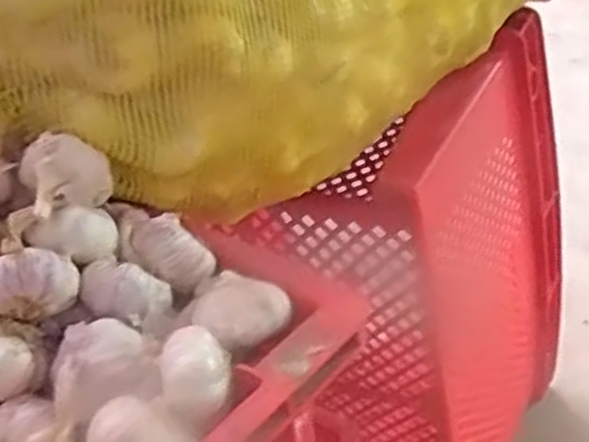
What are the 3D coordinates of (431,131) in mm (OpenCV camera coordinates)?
(126, -81, 682)

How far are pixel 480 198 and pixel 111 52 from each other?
0.43 meters

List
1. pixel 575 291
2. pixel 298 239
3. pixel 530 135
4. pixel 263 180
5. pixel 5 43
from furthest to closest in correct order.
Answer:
pixel 575 291 > pixel 530 135 > pixel 298 239 > pixel 263 180 > pixel 5 43

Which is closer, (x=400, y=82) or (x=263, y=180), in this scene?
(x=263, y=180)

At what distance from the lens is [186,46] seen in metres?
0.45

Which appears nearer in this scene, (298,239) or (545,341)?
(298,239)

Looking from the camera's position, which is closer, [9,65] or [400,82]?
[9,65]

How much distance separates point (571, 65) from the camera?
1.99 meters

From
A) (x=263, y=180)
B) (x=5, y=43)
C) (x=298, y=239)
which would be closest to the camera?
(x=5, y=43)

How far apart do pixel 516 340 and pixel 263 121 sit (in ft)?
1.68

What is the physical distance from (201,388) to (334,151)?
0.25 m

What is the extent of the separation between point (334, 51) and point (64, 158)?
0.642 feet

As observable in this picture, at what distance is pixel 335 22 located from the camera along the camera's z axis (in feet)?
1.71

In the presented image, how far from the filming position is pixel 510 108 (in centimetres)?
77.0

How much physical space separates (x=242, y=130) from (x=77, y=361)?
178 millimetres

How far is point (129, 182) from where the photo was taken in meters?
0.51

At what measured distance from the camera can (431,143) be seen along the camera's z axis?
667mm

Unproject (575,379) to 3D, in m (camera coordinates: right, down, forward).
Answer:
(0.432, 0.243, 1.151)

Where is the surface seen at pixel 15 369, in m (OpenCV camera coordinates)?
(-0.144, 0.077, 0.415)

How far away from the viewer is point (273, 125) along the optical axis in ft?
1.68

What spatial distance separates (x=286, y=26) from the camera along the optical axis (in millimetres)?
488

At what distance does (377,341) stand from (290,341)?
364mm

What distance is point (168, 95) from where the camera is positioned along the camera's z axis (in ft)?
1.55
